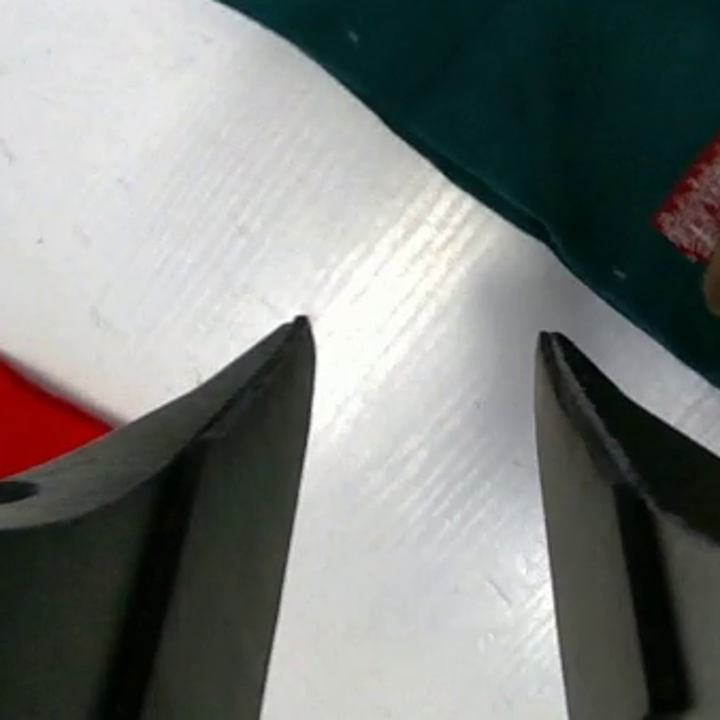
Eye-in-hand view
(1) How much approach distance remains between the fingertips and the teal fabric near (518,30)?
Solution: 112 mm forward.
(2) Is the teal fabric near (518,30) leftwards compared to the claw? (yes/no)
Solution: No
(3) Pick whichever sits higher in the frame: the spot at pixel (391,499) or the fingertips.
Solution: The fingertips.
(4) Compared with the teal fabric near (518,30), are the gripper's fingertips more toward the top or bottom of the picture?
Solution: Bottom.
